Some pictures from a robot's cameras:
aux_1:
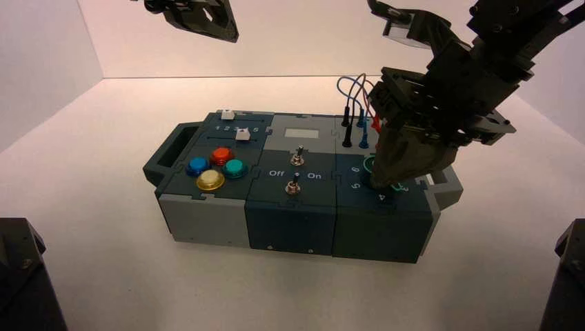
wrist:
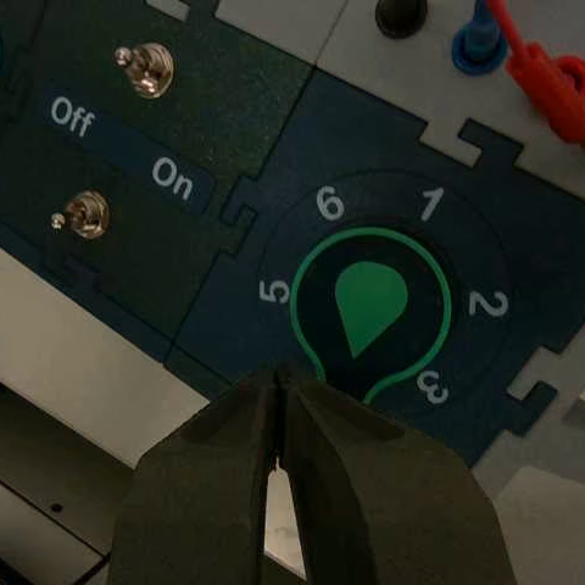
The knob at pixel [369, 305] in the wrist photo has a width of 4.1 cm.
